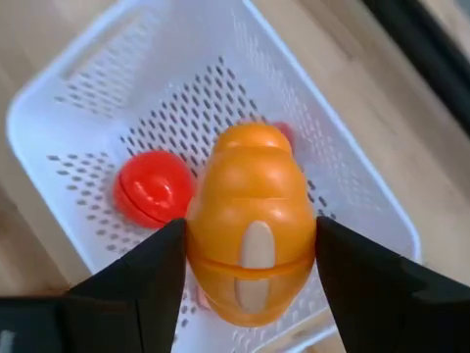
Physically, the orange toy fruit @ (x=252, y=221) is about 0.066 m in length.
